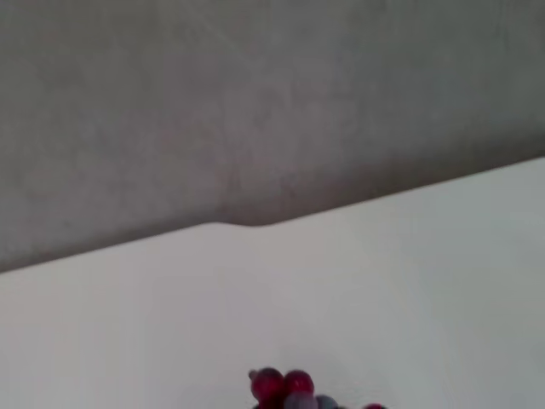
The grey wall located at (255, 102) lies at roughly forty-one centimetres from the camera.
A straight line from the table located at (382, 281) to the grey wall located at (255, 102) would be seventeen centimetres long.
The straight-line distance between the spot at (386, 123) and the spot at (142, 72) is twenty-one centimetres.
